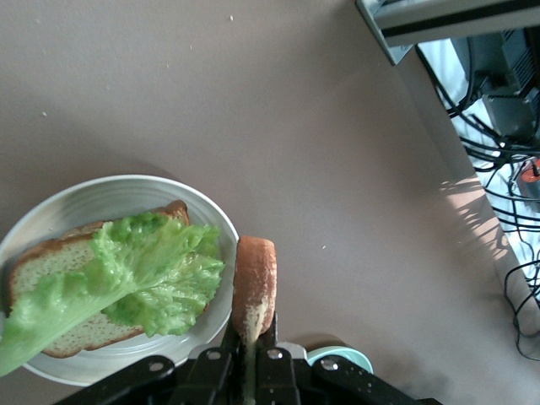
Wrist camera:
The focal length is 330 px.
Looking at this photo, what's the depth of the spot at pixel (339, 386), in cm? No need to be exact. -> Around 10 centimetres.
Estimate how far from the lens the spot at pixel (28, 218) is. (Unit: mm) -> Around 235 millimetres.
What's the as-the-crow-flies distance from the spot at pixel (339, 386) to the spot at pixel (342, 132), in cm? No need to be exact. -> Around 31 centimetres.
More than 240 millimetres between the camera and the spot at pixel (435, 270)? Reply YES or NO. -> YES.
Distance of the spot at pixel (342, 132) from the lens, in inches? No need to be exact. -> Around 14 inches.
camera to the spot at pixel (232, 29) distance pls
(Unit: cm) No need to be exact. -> Around 28 centimetres.
